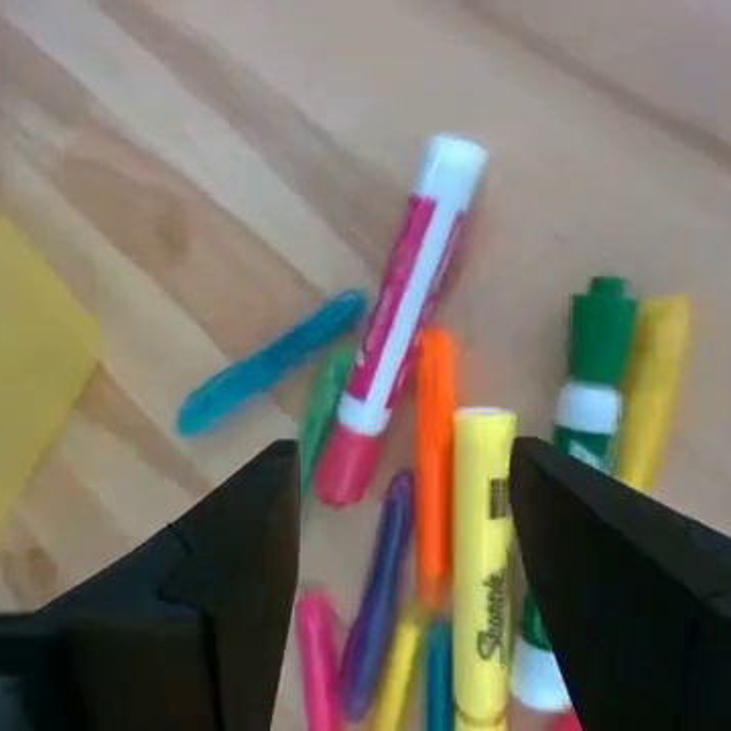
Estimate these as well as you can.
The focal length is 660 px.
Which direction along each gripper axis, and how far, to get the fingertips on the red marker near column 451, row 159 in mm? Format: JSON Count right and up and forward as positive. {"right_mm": 17, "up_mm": 43, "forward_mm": 106}
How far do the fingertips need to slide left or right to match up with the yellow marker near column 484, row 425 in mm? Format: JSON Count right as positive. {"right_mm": 27}
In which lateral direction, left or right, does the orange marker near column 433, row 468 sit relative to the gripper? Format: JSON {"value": "right"}
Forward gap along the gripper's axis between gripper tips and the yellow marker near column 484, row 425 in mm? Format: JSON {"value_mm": 81}
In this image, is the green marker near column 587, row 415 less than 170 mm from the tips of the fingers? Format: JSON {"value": true}
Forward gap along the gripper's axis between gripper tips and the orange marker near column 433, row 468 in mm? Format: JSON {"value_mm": 88}
